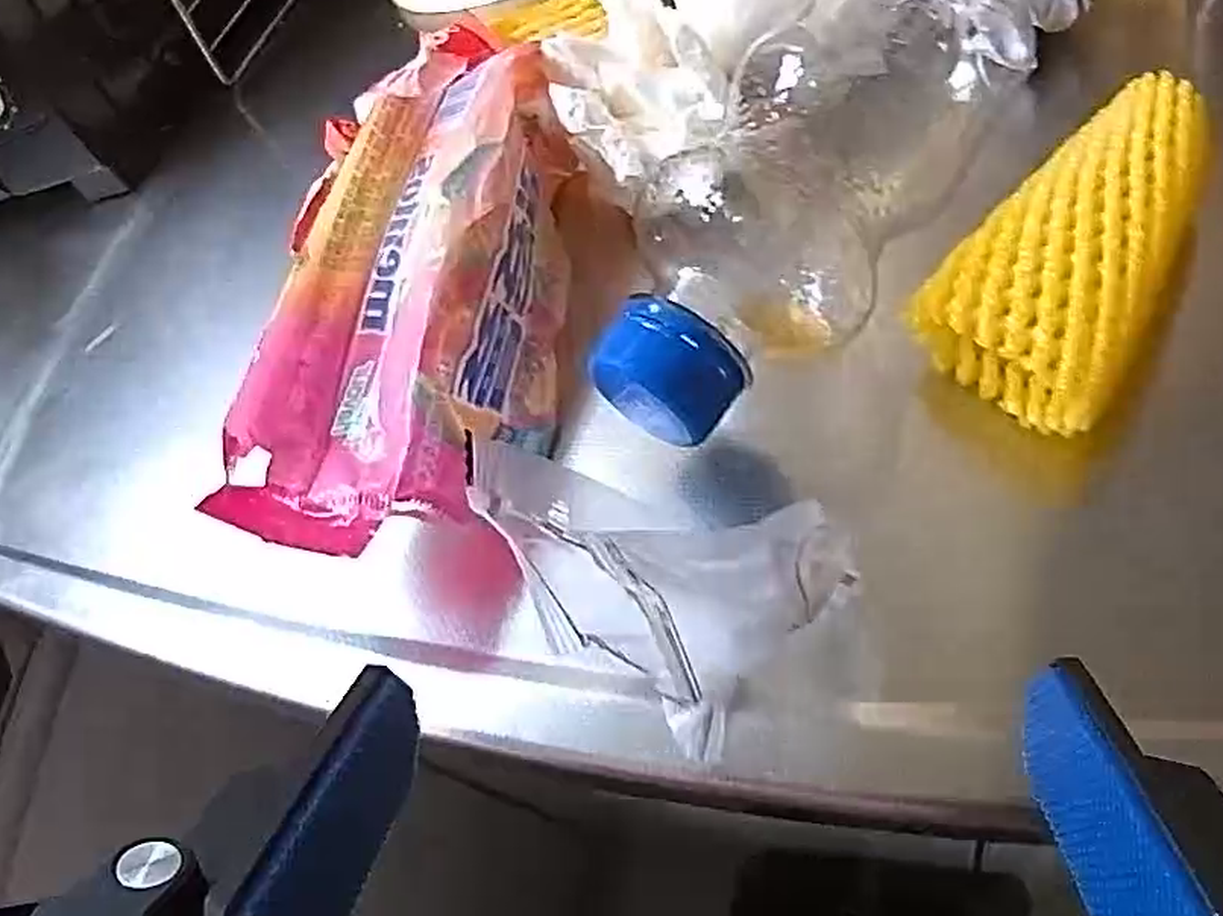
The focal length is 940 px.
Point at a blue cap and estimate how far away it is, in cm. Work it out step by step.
Position in the image: (659, 361)
Endpoints: (610, 324), (724, 413)
Size in pixels = √((724 - 610)² + (413 - 324)²) = 145 px
Real size ≈ 3.0 cm
Distance from the camera = focal length × real size / size in pixels = 940 × 3.0 / 145 = 19.4 cm
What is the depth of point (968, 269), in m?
0.197
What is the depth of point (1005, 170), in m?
0.241
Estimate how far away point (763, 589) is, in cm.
17.4
